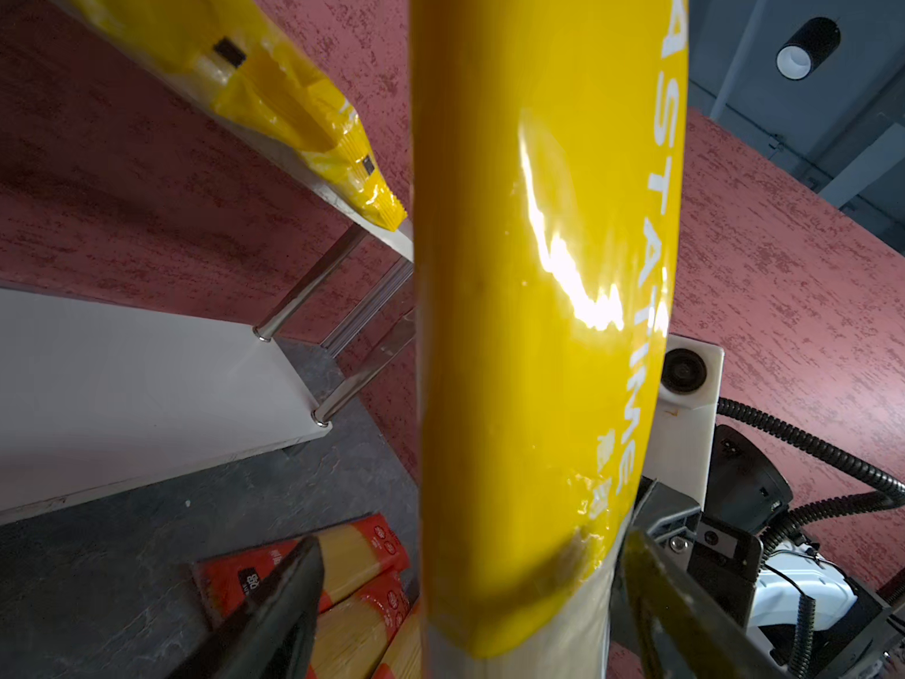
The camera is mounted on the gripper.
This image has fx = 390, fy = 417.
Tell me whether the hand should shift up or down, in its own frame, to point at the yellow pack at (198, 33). up
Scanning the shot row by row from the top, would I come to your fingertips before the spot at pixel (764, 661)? yes
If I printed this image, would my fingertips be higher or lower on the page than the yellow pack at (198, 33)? lower
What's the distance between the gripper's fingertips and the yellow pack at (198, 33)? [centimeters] 13.8 cm
